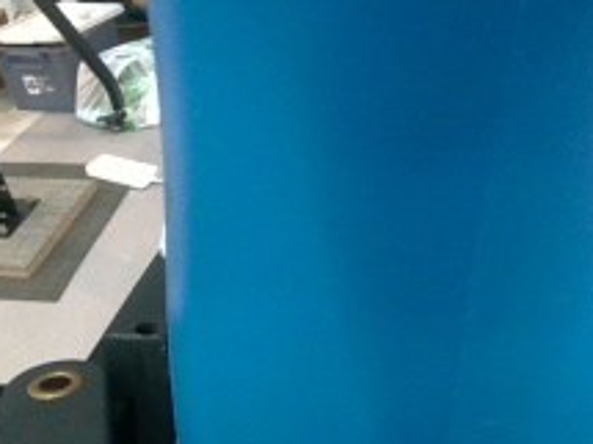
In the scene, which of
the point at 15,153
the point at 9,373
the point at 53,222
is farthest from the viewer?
the point at 15,153

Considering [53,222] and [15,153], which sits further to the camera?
[15,153]

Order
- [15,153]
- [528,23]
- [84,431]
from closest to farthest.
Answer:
[528,23]
[84,431]
[15,153]

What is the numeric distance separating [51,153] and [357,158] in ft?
6.98

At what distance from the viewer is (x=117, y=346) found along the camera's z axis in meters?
0.08

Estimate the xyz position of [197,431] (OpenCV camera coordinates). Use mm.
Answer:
(-11, 24, 67)

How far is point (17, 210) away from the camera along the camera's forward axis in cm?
169.9

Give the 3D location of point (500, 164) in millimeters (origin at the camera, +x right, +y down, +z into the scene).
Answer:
(16, -5, 47)

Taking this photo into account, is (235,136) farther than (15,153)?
No

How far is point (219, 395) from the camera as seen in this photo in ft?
0.21

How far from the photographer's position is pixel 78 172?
1888 mm

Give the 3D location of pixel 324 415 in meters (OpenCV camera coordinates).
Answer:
(0.003, 0.019, 0.058)

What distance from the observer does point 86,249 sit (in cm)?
156.8

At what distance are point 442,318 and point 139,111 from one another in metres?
2.18

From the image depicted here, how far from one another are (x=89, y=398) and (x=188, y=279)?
22 millimetres

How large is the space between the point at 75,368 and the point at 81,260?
60.57 inches

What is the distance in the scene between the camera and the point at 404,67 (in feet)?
0.15

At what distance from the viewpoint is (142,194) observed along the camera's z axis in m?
1.78

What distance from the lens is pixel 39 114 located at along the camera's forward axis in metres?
2.26

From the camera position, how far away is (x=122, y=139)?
2.05 m

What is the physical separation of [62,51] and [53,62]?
60 mm

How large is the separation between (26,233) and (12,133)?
0.68 meters
